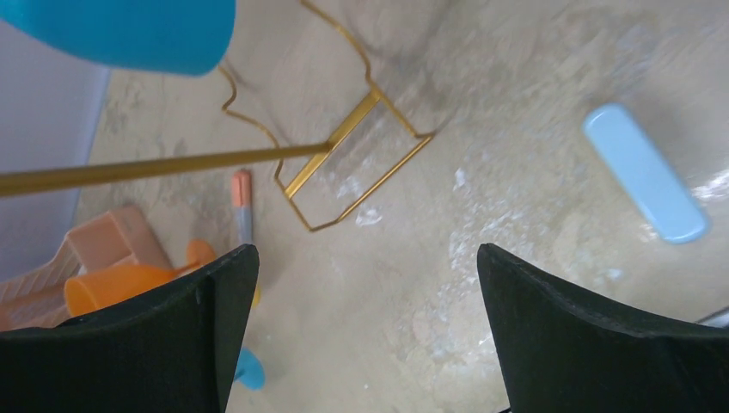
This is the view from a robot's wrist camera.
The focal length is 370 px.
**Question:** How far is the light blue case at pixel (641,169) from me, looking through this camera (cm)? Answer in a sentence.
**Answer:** I'd estimate 24.2cm.

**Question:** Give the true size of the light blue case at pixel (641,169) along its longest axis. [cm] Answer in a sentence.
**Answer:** I'd put the light blue case at pixel (641,169) at 10.3cm.

